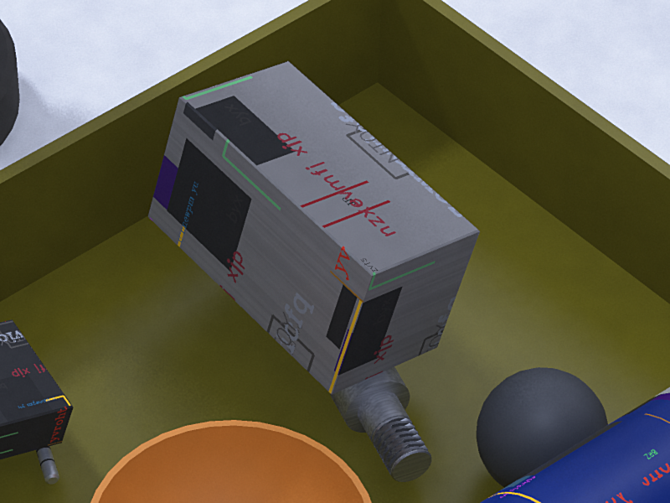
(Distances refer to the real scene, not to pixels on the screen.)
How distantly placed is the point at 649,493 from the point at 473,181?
289 millimetres

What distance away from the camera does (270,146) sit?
3.711ft

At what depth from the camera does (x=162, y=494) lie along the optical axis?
1.108 m

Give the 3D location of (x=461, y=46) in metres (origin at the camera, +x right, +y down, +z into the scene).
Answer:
(0.060, -0.098, 1.252)

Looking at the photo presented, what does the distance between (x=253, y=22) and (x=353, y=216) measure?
0.906 ft

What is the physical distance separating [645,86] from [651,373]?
19.9 centimetres

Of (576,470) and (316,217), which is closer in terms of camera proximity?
(576,470)

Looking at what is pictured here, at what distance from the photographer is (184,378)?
3.873ft

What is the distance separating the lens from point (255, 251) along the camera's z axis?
44.69 inches

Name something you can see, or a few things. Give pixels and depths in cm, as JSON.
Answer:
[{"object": "box", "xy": [311, 225], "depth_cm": 110.2}]

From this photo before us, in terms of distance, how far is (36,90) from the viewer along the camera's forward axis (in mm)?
1318

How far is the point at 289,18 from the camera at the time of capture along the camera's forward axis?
124.6cm

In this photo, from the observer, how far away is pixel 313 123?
115.1 centimetres

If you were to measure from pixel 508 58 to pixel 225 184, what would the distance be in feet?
0.560

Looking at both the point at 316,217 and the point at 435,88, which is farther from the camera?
the point at 435,88

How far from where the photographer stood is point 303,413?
45.97 inches

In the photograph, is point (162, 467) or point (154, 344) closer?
point (162, 467)

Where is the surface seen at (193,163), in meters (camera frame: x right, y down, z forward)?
(-0.062, -0.038, 1.149)
